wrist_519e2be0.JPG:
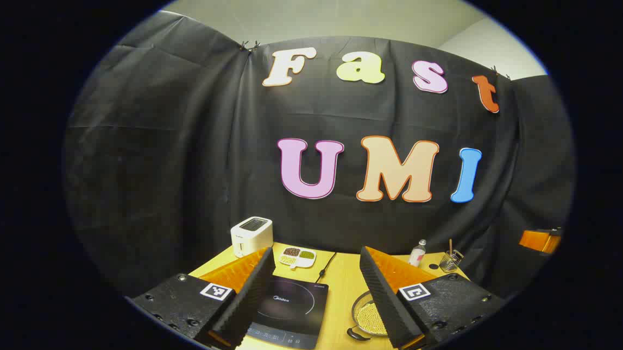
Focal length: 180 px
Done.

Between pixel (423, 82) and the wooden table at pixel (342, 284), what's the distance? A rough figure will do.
1008 millimetres
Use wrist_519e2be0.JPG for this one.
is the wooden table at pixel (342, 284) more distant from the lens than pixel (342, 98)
no
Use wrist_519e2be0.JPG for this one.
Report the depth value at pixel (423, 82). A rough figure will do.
549 millimetres
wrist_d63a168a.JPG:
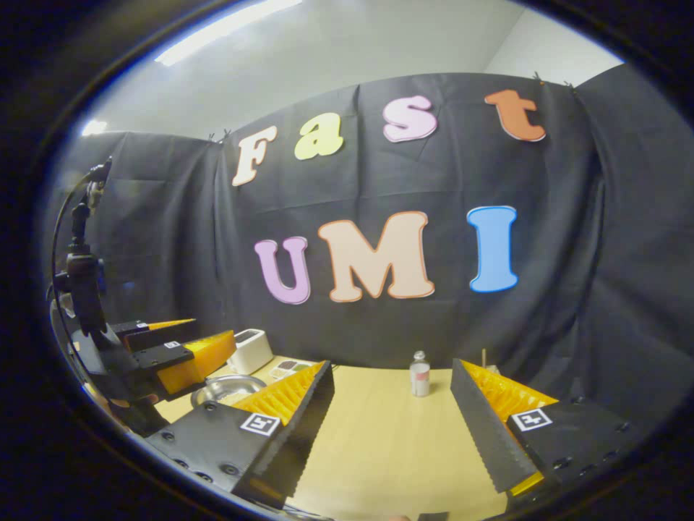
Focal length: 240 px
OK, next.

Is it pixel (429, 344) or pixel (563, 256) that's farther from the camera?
pixel (429, 344)
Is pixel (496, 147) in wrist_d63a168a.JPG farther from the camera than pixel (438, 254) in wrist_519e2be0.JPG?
no
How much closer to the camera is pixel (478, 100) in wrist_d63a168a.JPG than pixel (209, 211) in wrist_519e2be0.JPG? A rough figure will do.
297 millimetres
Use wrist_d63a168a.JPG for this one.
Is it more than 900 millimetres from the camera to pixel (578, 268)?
no
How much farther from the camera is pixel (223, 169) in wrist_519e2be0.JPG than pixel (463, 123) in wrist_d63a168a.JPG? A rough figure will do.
314 millimetres
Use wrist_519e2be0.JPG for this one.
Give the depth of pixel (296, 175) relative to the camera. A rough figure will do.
773 millimetres
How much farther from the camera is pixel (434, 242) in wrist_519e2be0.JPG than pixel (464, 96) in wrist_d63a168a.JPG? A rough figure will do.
129 millimetres
